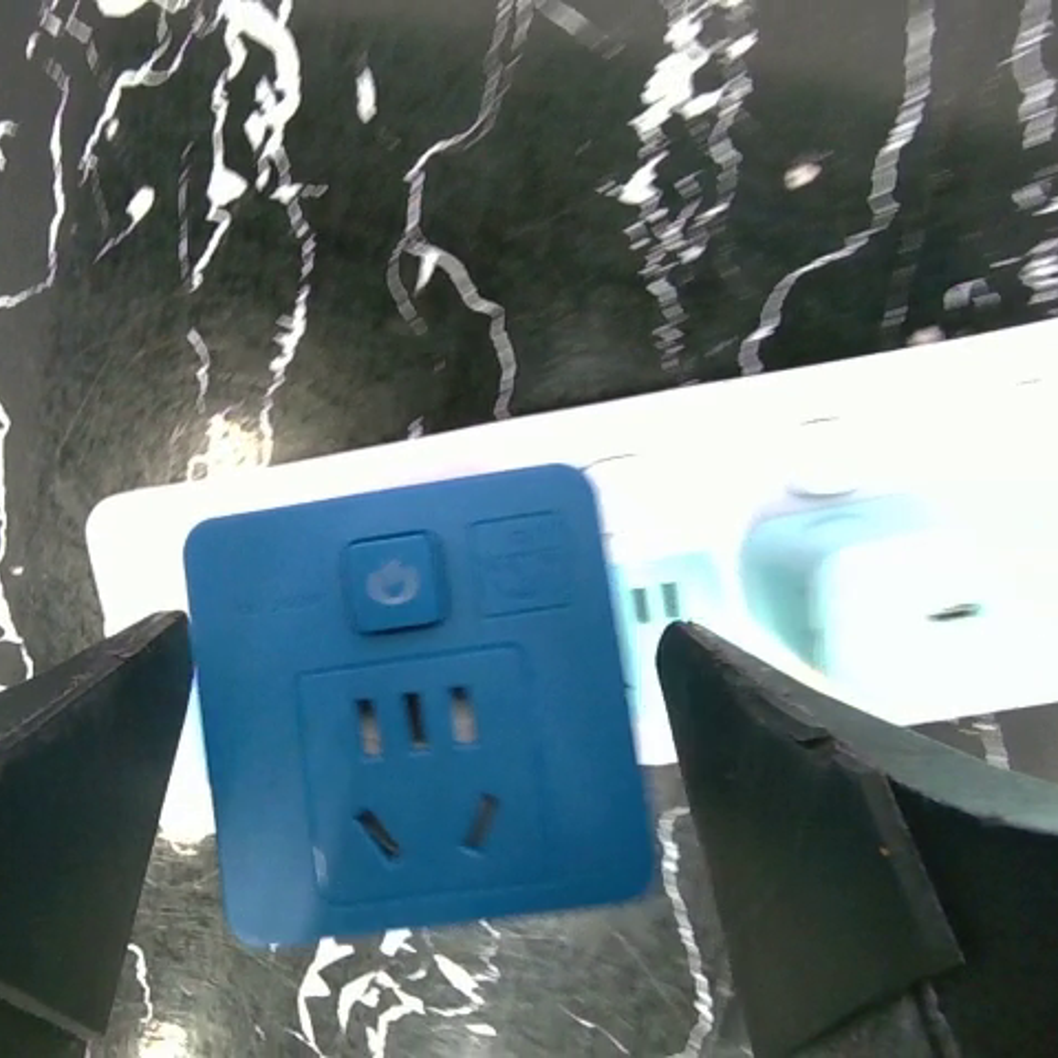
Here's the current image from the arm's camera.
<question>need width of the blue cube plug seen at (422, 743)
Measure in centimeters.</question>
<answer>6.0 centimeters</answer>
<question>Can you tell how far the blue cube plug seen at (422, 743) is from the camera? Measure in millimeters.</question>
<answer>121 millimeters</answer>
